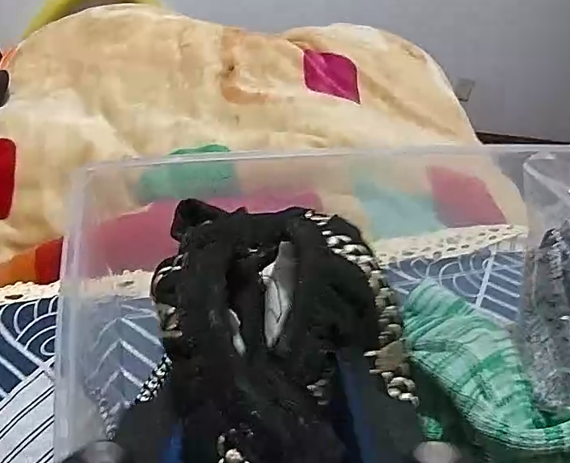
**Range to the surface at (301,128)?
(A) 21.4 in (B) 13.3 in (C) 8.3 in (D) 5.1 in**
A

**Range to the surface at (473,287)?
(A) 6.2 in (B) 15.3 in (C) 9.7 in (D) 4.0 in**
C

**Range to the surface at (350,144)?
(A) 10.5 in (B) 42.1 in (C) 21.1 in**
C

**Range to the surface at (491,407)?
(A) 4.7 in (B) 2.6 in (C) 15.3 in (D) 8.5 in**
A

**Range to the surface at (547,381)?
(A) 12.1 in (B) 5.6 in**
B

